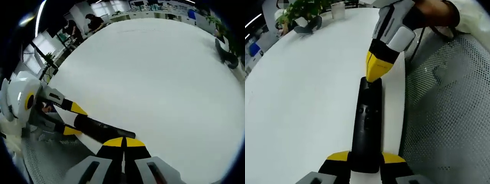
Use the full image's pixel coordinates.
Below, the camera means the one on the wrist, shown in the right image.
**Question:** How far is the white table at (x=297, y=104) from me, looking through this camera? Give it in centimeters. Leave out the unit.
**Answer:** 15.6

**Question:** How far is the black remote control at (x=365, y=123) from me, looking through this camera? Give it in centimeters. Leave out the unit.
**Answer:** 11.4

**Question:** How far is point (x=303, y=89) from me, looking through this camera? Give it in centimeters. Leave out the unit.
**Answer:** 17.6

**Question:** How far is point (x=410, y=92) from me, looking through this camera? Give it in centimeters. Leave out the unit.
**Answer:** 17.0

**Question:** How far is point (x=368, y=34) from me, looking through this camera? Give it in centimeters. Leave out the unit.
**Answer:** 31.0

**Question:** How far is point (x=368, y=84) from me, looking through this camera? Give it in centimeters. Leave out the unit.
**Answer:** 14.4

